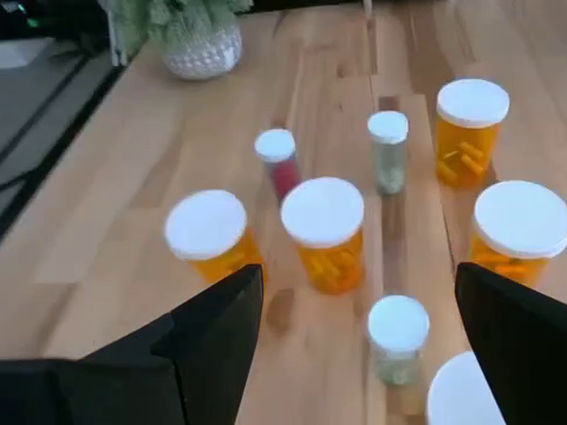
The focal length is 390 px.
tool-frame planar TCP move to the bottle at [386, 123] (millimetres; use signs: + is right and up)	[+27, +22]
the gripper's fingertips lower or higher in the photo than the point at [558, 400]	higher
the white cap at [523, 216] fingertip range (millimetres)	116
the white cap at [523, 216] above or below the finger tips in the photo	above
